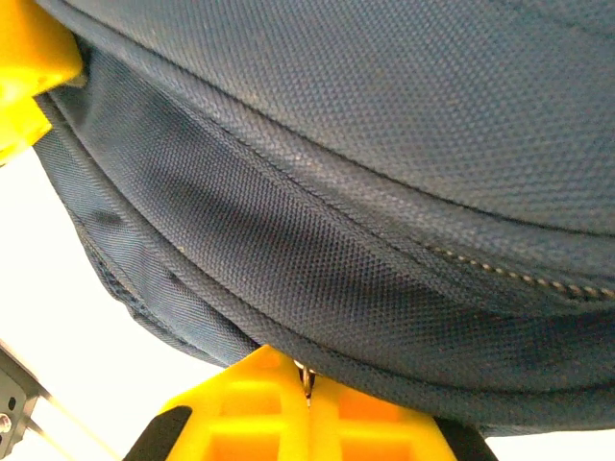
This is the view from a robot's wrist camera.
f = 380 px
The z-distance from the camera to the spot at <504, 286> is 0.062 metres.
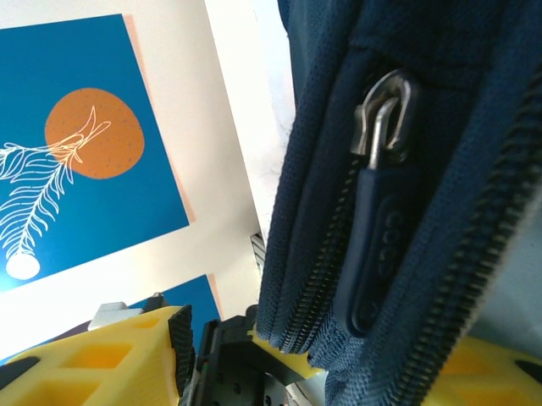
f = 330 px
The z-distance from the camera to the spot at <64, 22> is 0.546 metres.
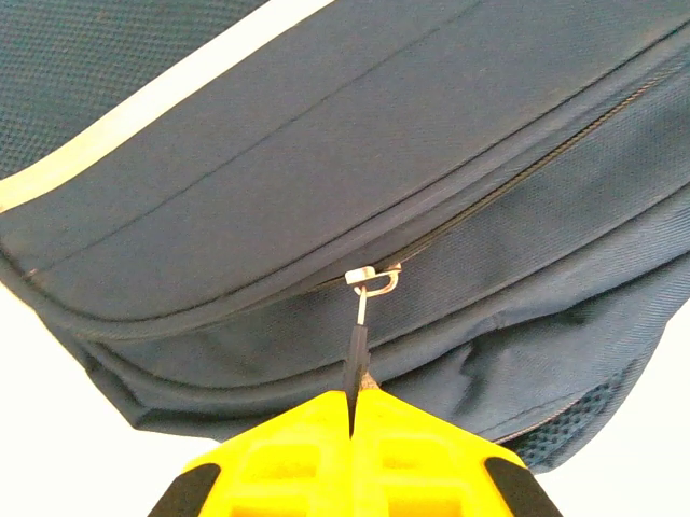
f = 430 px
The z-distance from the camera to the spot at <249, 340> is 0.127 metres.
